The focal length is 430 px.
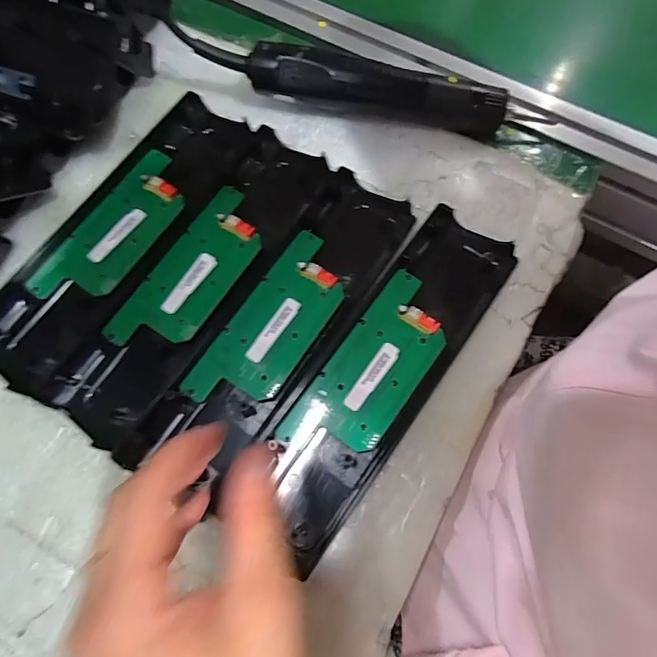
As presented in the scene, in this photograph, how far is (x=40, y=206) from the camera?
1.088ft

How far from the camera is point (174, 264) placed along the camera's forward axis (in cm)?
30.2

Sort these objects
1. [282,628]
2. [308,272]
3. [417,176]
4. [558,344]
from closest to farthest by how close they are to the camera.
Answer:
[282,628]
[308,272]
[417,176]
[558,344]

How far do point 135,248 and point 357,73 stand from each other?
21.1 cm

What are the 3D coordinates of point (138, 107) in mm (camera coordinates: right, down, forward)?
(-160, -187, 361)

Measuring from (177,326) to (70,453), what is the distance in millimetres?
105

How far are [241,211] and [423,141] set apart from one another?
15.5 centimetres

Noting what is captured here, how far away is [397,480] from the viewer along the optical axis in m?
0.264

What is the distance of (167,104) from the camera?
364mm

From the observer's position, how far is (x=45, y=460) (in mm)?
274

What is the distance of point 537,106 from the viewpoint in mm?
356

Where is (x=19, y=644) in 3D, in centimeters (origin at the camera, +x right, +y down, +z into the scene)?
(-17.5, 17.9, 24.2)

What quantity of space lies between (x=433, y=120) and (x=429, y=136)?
0.040 ft

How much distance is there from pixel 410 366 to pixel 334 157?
0.593ft

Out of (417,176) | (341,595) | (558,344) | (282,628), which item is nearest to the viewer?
(282,628)

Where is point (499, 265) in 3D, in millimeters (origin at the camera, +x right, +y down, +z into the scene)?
(118, -44, 294)

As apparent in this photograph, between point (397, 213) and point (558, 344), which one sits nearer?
point (397, 213)

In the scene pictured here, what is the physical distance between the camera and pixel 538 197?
0.323 metres

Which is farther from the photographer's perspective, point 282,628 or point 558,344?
point 558,344

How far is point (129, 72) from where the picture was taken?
1.128ft

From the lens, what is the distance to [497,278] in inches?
11.58

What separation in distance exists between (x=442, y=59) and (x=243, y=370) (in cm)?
32.3
